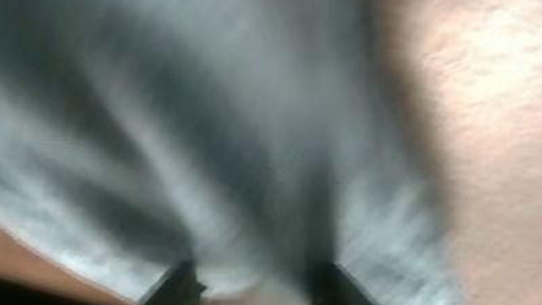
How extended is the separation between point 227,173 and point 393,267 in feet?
0.18

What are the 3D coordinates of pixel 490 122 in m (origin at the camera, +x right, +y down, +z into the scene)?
(0.040, -0.006, 0.083)

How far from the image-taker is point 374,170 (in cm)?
9.7

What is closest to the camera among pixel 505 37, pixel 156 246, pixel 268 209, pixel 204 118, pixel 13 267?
pixel 505 37

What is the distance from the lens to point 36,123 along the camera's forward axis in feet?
0.33

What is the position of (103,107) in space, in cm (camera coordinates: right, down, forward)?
(-3.6, -1.0, 9.3)

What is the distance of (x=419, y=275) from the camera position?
0.13m

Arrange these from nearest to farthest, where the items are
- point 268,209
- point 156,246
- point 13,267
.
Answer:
1. point 268,209
2. point 156,246
3. point 13,267

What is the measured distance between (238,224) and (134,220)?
32mm

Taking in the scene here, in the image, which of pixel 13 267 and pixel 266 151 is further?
pixel 13 267

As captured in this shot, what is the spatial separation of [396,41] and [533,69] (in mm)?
22

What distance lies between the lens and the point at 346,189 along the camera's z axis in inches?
4.01

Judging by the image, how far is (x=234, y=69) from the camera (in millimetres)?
81

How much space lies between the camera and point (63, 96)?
0.09 metres

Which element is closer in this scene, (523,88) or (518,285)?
(523,88)

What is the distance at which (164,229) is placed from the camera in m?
0.13

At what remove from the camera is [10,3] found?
0.08 meters

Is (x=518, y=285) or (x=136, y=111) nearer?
(x=136, y=111)

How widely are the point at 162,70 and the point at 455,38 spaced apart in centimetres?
5.2

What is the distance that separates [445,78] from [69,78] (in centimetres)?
7.3

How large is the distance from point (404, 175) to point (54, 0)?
78 millimetres

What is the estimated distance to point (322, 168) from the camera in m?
0.10

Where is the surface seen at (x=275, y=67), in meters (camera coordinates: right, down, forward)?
(0.001, -0.015, 0.080)
